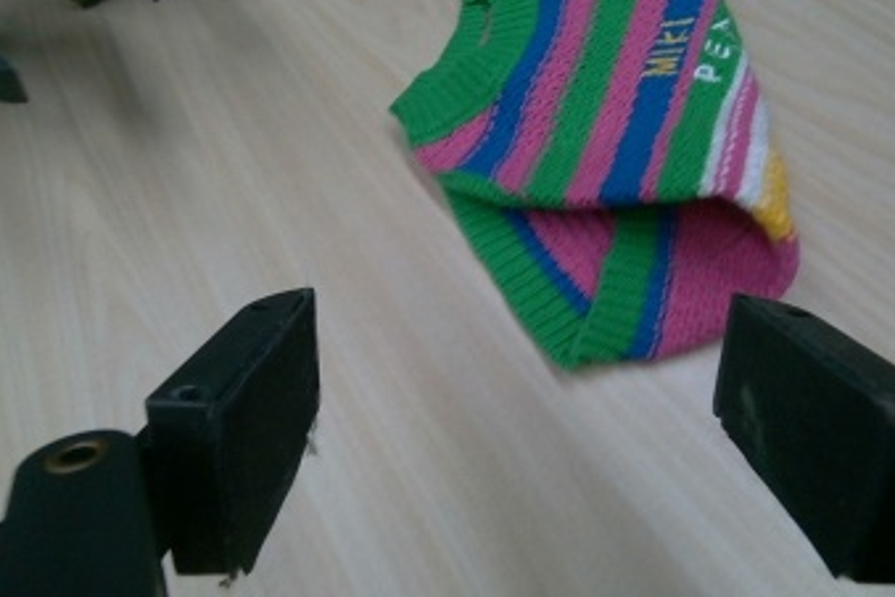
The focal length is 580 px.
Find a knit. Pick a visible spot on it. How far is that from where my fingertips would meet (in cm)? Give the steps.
Where the fingertips would meet: at (506, 313), depth ≈ 11.2 cm
Knit: at (584, 114), depth ≈ 23.0 cm
Ahead = object depth - fingertip depth = 23.0 - 11.2 = 11.8 cm
Right of the fingertips ≈ 4.1 cm
Down from the fingertips ≈ -7.3 cm
Straight-line distance = sqrt(ahead^2 + right^2 + down^2) = sqrt(11.8^2 + 4.1^2 + (-7.3)^2) = 14.5 cm
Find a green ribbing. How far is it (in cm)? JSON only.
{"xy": [690, 146], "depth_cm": 20.3}
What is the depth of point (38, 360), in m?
0.22
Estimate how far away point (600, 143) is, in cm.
21.9
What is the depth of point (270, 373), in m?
0.07
